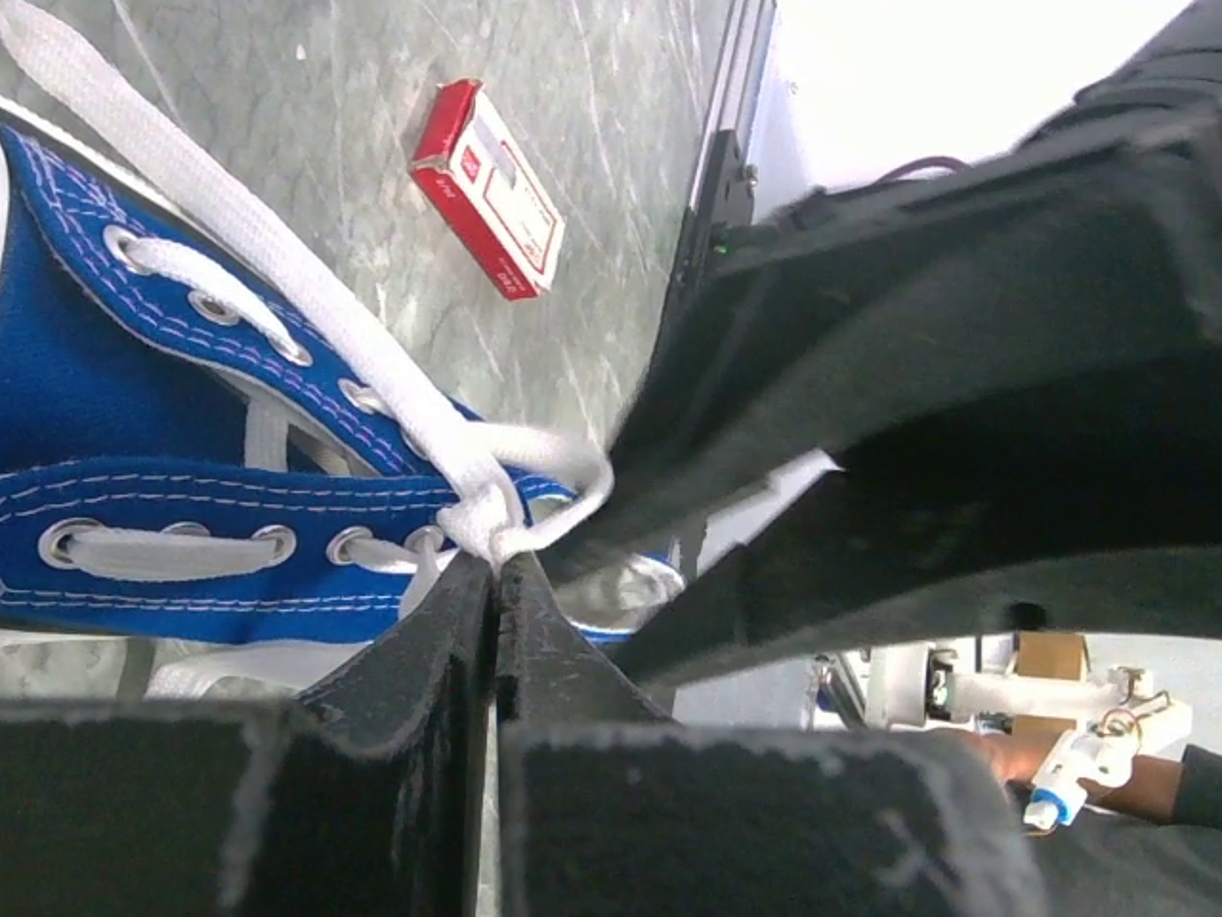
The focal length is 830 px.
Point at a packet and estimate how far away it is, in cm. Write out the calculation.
Position in the image: (491, 188)
Endpoints: (433, 108), (545, 292)
Size in pixels = √((545 − 433)² + (292 − 108)²) = 215 px
Real size ≈ 7.4 cm
Depth = focal length × real size / size in pixels = 830 × 7.4 / 215 = 28.6 cm
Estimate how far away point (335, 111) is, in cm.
23.3
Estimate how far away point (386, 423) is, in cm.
16.6
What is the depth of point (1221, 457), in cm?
12.2
